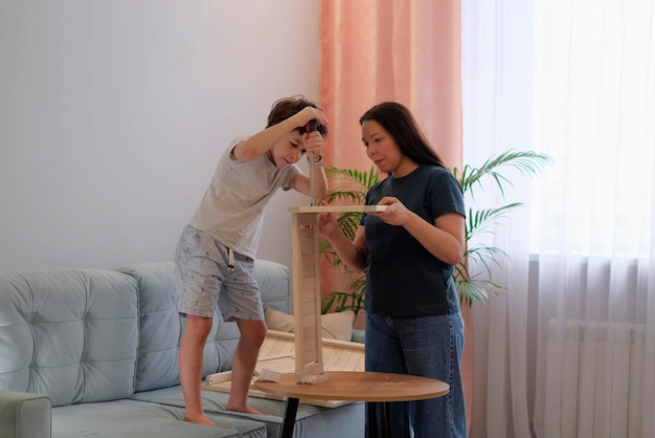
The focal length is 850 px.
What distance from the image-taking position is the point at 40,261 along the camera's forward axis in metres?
3.08

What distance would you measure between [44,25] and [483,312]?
7.33 feet

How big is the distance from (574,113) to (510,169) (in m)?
0.37

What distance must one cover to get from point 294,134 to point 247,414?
929 millimetres

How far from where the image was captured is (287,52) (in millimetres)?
4227

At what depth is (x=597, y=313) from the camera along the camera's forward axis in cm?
359

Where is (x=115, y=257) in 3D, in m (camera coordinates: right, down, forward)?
(-0.84, 0.15, 3.34)

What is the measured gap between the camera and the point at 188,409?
256 cm

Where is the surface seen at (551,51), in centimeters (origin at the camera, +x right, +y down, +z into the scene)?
(98, -73, 369)

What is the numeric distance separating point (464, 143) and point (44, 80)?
1.91m

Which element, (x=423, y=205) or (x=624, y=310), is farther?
(x=624, y=310)

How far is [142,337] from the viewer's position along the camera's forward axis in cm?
306

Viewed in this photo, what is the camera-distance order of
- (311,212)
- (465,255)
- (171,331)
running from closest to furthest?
(311,212), (171,331), (465,255)

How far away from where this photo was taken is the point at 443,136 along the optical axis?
3943 millimetres

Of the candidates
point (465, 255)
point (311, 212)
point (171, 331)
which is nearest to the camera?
point (311, 212)

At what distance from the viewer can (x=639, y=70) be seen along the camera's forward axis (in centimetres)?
347

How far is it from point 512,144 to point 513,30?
0.50m

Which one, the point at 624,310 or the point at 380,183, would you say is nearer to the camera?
the point at 380,183

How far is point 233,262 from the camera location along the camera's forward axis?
2.61 m

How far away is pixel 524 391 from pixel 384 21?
188 cm

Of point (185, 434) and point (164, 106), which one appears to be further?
point (164, 106)

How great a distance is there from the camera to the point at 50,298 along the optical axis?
2.75m

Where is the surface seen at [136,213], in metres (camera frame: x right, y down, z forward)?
(-0.77, -0.02, 3.43)
